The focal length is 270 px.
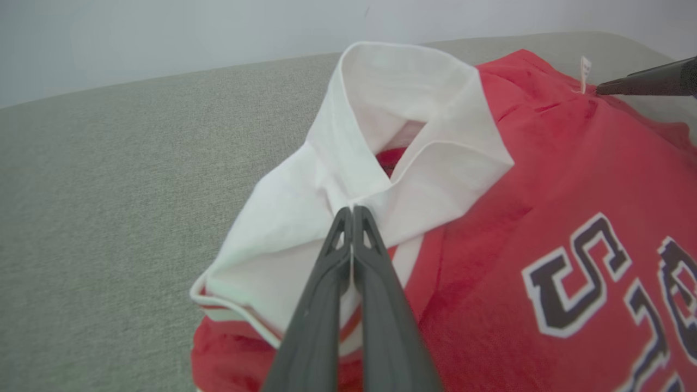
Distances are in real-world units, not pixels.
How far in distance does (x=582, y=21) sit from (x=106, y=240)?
907mm

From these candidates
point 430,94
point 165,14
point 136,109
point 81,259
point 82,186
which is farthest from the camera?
point 165,14

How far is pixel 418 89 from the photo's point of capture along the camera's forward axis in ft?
0.377

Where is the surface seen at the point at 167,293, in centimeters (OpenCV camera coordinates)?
(-9.3, 4.4, 13.2)

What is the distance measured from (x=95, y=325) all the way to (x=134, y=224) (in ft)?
0.189

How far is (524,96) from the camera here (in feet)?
0.634

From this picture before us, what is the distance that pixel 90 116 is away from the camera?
22.8 cm

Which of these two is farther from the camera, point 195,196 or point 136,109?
point 136,109

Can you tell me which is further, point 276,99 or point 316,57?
point 316,57

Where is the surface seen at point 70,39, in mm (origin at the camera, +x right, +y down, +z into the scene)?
(-400, -241, 347)

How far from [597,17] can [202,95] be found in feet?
2.780

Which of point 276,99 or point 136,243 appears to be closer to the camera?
point 136,243

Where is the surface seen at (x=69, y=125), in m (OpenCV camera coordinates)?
(-0.248, -0.073, 0.220)

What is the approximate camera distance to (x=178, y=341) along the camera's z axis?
12.1 centimetres

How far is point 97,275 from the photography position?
5.35 inches

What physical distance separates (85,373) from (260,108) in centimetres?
20.3

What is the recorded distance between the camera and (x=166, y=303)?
0.425 ft

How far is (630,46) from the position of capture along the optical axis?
37.0 centimetres

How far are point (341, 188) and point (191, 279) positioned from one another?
9.3cm

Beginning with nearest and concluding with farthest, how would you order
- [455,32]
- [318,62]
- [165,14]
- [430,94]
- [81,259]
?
[430,94], [81,259], [318,62], [165,14], [455,32]

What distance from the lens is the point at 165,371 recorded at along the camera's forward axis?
0.115 m

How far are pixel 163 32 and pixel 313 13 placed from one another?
0.232 metres

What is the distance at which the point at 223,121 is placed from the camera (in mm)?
214
